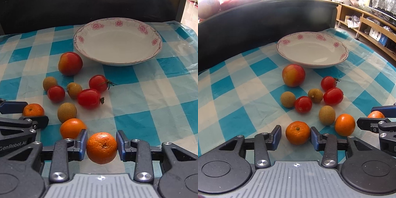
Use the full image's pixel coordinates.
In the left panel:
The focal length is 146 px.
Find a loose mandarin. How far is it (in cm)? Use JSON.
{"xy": [72, 128], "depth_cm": 16.8}
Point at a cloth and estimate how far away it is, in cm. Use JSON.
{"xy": [187, 100], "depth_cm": 20.8}
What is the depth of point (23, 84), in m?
0.246
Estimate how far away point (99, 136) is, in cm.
12.3
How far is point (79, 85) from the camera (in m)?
0.218
